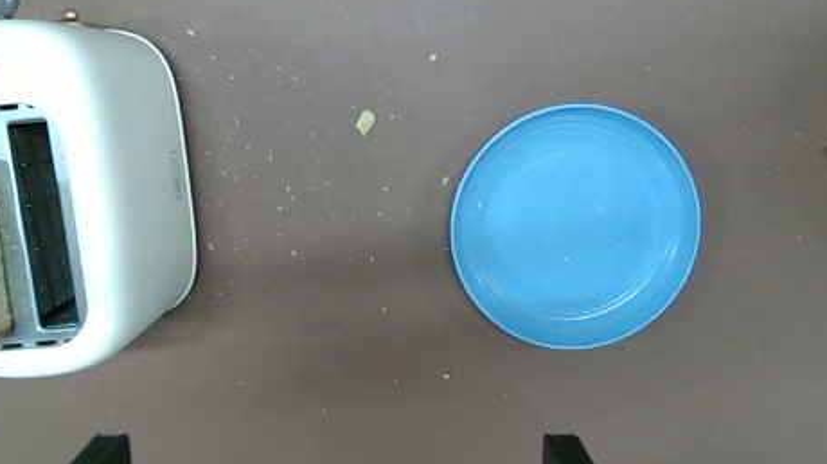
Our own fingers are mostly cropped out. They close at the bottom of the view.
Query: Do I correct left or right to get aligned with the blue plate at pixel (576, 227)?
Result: right
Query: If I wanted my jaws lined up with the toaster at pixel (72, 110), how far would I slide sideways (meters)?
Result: 0.174 m to the left
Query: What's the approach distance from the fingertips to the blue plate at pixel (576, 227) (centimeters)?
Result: 40.6 cm
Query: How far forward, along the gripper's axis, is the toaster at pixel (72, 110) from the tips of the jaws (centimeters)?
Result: 25.4 cm
